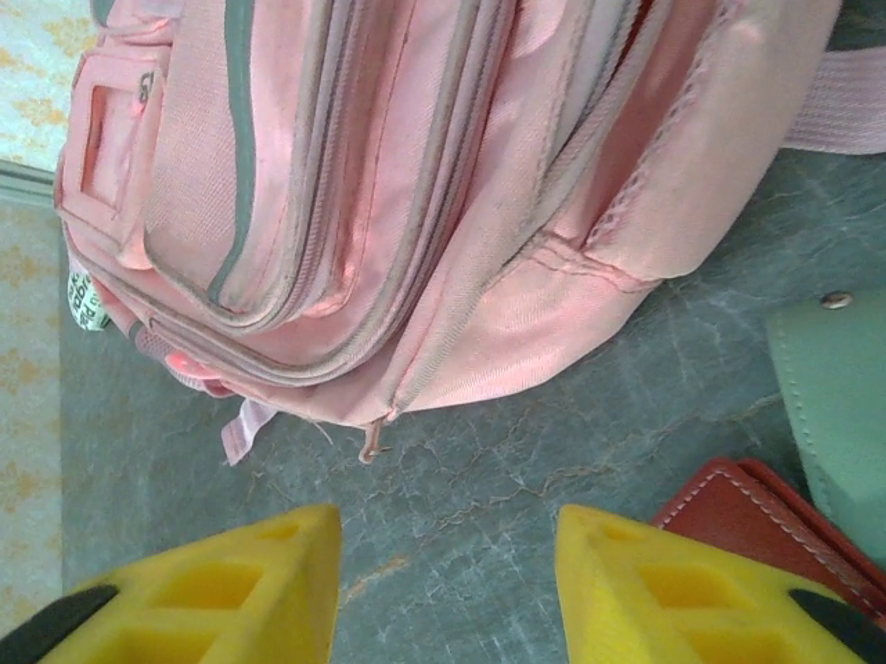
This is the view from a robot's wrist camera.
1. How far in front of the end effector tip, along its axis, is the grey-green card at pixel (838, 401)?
Roughly 3.9cm.
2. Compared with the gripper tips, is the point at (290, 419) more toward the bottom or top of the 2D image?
The point at (290, 419) is nearer the top of the 2D image than the gripper tips.
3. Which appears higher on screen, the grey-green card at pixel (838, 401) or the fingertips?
The grey-green card at pixel (838, 401) is higher in the photo.
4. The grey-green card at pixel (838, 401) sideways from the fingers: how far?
Maybe 9.3cm right.
